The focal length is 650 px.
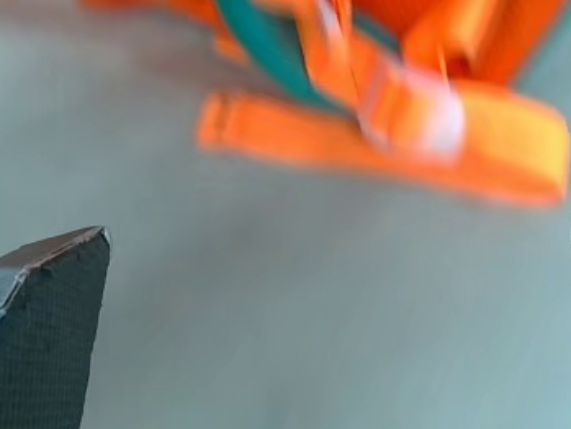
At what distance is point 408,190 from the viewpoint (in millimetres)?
226

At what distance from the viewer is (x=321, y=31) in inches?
7.53

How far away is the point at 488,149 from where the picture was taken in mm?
216

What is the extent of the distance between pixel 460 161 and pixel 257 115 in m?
0.073

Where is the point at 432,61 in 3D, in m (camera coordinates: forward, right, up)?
(0.220, 0.051, 0.053)

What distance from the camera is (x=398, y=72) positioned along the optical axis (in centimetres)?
20.6

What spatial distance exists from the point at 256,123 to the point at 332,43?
1.95 inches

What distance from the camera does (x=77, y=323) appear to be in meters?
0.090

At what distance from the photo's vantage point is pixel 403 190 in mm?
225

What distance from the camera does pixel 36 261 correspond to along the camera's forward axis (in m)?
0.079

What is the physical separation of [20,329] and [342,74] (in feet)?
0.494

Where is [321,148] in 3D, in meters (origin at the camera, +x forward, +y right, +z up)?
(0.232, 0.013, 0.024)

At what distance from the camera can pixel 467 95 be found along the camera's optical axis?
0.219m

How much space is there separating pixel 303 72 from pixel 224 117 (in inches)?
1.64

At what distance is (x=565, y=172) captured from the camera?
23.2 cm

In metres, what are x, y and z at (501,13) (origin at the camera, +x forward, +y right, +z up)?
(0.212, 0.072, 0.067)
